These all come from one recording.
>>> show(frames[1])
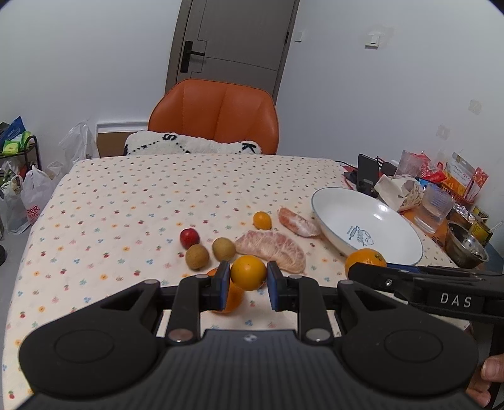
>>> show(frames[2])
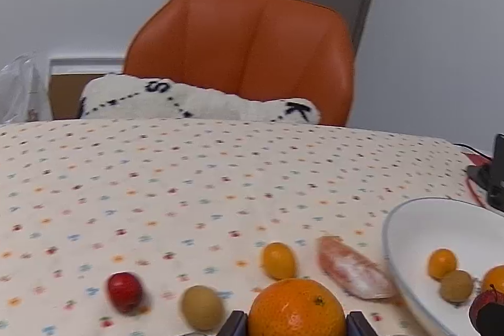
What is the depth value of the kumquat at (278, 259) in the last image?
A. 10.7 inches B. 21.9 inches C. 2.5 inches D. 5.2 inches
A
